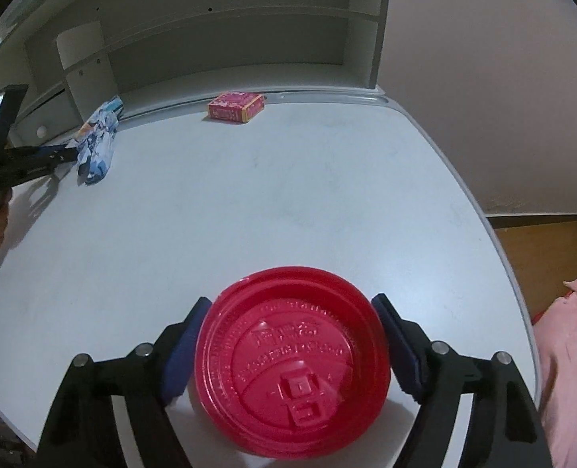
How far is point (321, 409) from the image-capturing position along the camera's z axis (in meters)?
0.076

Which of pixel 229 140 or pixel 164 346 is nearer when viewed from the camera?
pixel 164 346

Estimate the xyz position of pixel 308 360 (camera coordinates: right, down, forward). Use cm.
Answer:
(0.8, 5.1, 8.9)

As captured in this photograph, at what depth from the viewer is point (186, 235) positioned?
151 millimetres

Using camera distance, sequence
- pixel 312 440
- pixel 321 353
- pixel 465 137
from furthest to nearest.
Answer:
pixel 465 137 > pixel 321 353 > pixel 312 440

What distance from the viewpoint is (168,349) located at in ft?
0.238

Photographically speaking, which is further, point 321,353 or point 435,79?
point 435,79

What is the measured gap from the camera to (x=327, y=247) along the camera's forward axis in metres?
0.146

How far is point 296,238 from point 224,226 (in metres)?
0.048

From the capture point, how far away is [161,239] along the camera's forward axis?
0.149 meters

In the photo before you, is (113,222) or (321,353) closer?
(321,353)

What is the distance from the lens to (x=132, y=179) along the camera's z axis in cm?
18.8

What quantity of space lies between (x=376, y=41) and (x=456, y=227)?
277mm

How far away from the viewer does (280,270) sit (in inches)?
4.19

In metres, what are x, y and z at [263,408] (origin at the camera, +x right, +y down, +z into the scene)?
(-0.010, 0.067, 0.077)

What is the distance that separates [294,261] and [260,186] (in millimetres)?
67

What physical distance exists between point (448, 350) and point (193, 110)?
33.1 cm

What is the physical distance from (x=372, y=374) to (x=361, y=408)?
0.61 inches

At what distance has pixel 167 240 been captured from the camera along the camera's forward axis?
14.9 centimetres

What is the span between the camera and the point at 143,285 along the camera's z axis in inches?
5.10

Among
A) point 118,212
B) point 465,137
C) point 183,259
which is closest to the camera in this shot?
point 183,259

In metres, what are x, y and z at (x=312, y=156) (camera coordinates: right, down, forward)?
(0.020, -0.065, 0.198)

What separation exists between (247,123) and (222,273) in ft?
0.551
